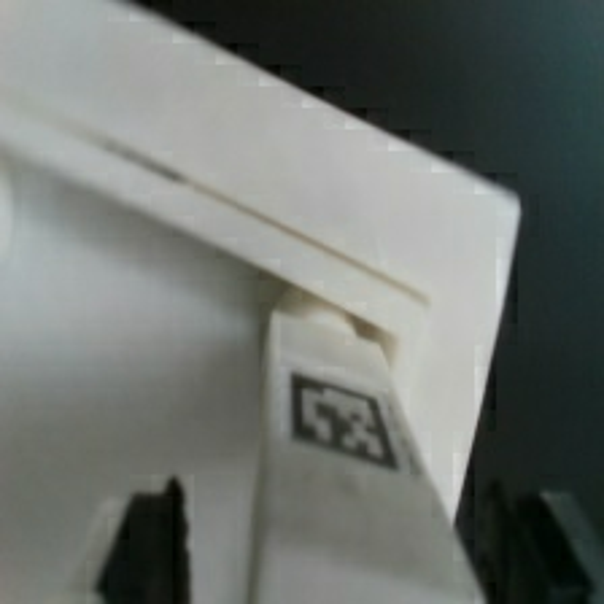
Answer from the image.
Q1. Find a leg and give the pixel.
A1. 346,432

Q2. So how far away from us is the spot at 378,79 in this picture (meters)?
A2. 0.137 meters

Q3. What's the camera depth reading for the spot at 589,516 (meters)?
A3. 0.163 meters

